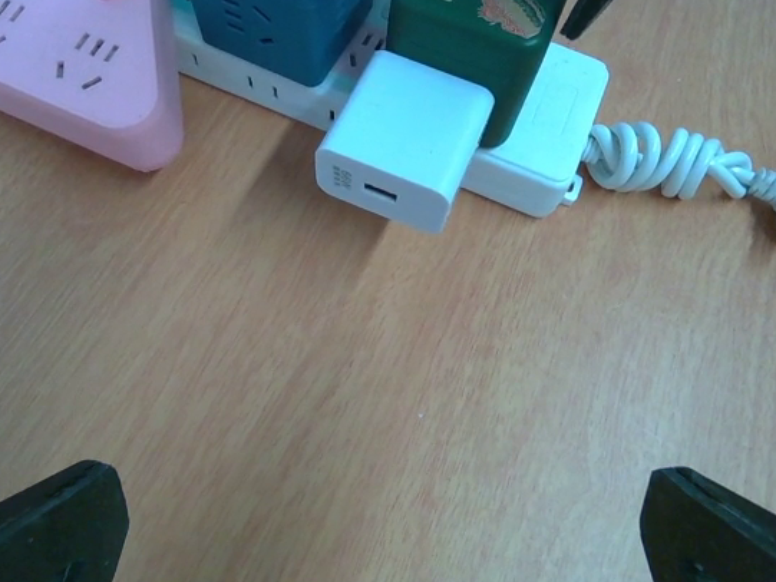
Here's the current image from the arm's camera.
Q1. If the blue block at pixel column 286, row 15 were shoved sideways into the socket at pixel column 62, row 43, which side of the blue block at pixel column 286, row 15 would take the hit, left or right, as the camera sees it?
A1. Left.

Q2. If someone said the camera shows the socket on the gripper's left, would you agree or disagree?
A2. Agree.

Q3. If detections are sorted by top-left-origin y in ascending order, which comes first, the blue block at pixel column 286, row 15 or the white charger?
A3. The blue block.

